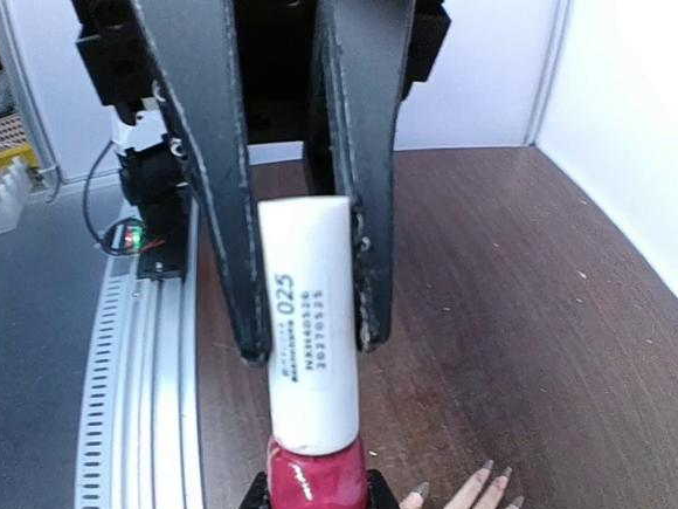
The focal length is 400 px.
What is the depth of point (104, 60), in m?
0.09
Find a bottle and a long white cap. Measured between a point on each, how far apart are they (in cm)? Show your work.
Bottle: pixel (317, 473), depth ≈ 6.3 cm
Long white cap: pixel (306, 233), depth ≈ 5.7 cm
Difference in the image plane ≈ 4.0 cm
Depth difference = 6.3 − 5.7 = 0.6 cm
Total distance = √(difference in the image plane² + depth difference²) = √(4.0² + 0.6²) = 4.0 cm
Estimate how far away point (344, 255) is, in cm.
6.0
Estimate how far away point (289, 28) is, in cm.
8.6
